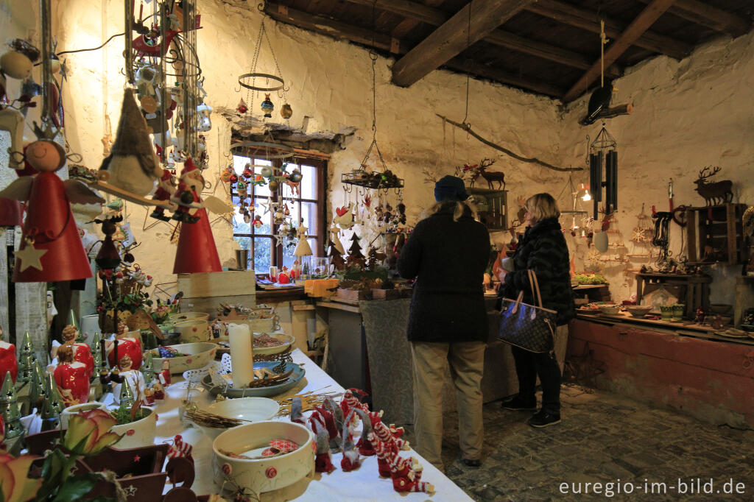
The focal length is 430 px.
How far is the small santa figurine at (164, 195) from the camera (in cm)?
78.1
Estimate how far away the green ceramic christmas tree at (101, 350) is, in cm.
132.3
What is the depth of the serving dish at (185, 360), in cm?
161.2
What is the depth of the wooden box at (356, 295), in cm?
309.0
